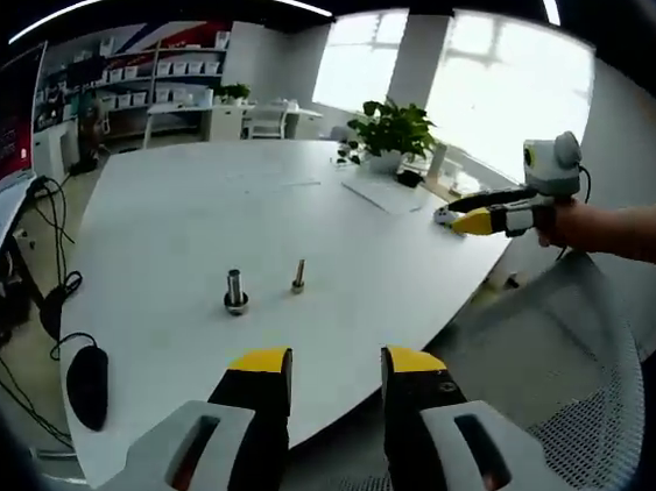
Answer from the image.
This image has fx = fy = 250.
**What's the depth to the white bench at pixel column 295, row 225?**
Depth: 56.2 cm.

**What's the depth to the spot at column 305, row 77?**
Depth: 405.0 cm.

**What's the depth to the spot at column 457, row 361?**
Depth: 29.7 cm.

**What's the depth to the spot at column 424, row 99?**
Depth: 253.7 cm.

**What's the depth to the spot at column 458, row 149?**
Depth: 218.5 cm.

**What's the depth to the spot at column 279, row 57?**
Depth: 406.1 cm.

